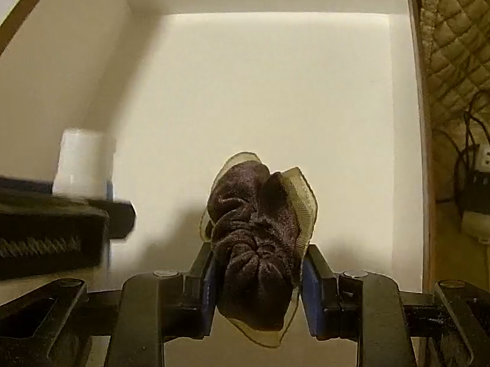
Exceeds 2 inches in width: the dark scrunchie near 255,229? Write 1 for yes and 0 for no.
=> 0
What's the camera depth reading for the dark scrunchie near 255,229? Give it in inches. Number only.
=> 5.0
